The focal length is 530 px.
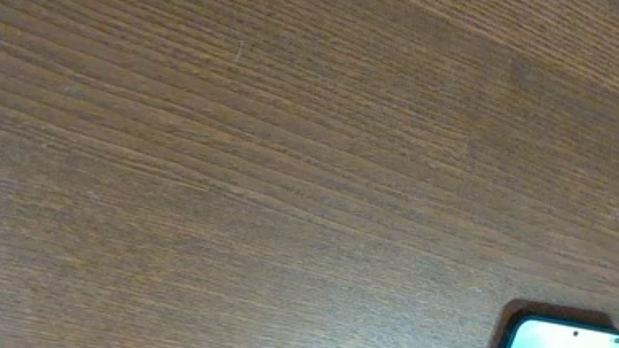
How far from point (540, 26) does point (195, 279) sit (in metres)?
0.198

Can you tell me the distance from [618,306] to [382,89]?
0.193m

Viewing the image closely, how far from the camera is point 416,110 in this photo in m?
0.242

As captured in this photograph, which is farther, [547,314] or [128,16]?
[547,314]

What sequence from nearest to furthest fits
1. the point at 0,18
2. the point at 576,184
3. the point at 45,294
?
1. the point at 0,18
2. the point at 45,294
3. the point at 576,184

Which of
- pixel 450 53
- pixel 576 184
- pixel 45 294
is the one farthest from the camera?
pixel 576 184

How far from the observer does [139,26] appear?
8.27 inches

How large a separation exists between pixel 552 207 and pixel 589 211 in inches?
0.93

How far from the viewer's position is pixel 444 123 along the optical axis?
246mm

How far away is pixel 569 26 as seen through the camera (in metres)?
0.251

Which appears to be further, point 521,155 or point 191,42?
point 521,155

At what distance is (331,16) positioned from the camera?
226 millimetres

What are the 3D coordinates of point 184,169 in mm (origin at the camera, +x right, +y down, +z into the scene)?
(-53, -1, 224)

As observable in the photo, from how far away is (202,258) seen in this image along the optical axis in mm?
233

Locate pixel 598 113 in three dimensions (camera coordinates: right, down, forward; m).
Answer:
(0.146, -0.030, 0.264)

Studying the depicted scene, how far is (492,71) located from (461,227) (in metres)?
0.076

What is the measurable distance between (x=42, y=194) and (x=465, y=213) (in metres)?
0.191

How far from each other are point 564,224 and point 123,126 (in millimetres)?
223

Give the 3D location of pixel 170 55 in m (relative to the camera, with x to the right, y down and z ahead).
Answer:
(-0.056, -0.047, 0.214)

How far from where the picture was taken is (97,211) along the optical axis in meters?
0.219

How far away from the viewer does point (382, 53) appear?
0.766 feet

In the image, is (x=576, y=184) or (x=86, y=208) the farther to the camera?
(x=576, y=184)

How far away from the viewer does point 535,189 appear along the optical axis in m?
0.265
